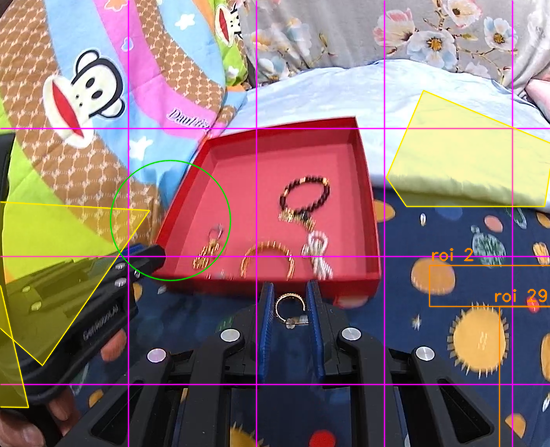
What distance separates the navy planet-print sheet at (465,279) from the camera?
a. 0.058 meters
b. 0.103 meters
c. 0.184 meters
c. 0.184 meters
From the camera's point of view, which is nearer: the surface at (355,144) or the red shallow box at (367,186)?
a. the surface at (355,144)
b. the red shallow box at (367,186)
b. the red shallow box at (367,186)
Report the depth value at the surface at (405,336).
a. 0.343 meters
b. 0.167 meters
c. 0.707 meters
b. 0.167 meters
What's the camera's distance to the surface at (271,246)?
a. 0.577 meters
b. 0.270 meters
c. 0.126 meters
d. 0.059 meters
b. 0.270 meters
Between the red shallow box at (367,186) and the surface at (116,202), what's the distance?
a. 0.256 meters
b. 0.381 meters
b. 0.381 meters
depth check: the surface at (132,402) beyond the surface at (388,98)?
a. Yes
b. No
b. No
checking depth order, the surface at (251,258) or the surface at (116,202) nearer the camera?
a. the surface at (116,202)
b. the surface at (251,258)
b. the surface at (251,258)
